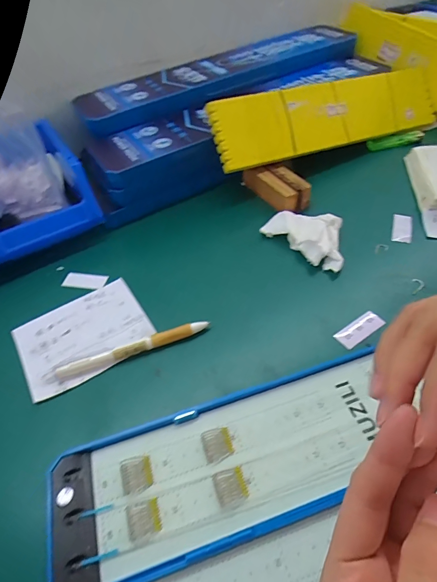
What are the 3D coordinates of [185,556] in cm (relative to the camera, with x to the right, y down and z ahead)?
(-2.0, 15.9, 21.4)

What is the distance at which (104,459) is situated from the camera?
0.259m

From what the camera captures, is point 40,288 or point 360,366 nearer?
point 360,366

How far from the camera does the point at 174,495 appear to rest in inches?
9.54

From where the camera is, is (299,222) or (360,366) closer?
(360,366)

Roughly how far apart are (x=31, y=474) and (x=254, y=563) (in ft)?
0.598

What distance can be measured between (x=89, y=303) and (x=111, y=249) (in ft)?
0.507

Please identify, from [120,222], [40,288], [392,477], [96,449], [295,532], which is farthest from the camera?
[120,222]

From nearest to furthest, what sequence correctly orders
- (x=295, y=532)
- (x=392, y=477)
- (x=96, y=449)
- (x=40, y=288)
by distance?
1. (x=392, y=477)
2. (x=295, y=532)
3. (x=96, y=449)
4. (x=40, y=288)

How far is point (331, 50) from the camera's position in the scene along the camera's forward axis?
1.834ft

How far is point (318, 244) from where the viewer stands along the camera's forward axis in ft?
1.219

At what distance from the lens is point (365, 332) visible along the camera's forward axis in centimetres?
32.0

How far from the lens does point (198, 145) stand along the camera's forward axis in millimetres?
421

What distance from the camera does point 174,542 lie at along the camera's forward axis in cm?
22.3

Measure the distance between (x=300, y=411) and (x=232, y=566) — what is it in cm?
10.9

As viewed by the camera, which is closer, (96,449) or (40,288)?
(96,449)

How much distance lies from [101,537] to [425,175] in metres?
0.497

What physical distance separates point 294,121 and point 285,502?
0.433m

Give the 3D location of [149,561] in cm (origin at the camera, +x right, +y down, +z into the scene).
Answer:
(-4.2, 16.4, 21.7)

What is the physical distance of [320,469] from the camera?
24.6cm

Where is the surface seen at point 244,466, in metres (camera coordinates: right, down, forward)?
(0.018, 0.123, 0.250)

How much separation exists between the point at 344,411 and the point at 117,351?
192mm

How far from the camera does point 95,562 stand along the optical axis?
21.8cm
